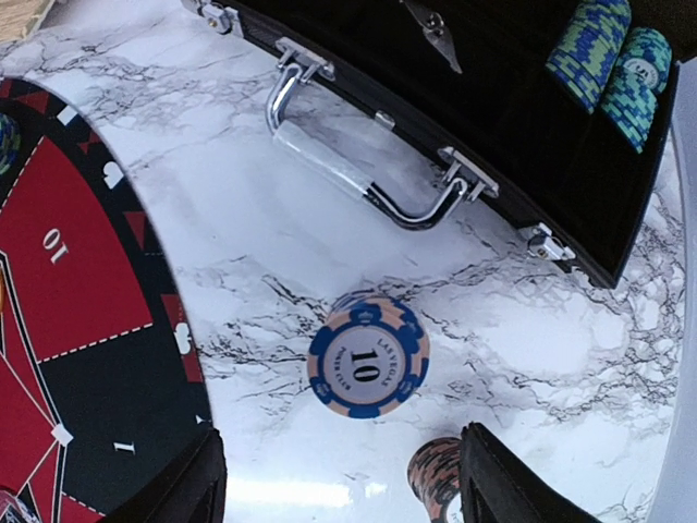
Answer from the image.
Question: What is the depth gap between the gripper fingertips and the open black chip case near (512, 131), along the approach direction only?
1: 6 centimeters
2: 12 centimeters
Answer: 2: 12 centimeters

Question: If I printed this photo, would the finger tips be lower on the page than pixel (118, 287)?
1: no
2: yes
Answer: 2: yes

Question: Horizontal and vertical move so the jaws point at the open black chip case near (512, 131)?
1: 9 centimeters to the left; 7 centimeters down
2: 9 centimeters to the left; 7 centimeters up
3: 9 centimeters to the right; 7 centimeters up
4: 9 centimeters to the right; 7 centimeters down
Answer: 3: 9 centimeters to the right; 7 centimeters up

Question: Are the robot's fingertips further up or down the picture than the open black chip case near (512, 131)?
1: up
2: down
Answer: 2: down

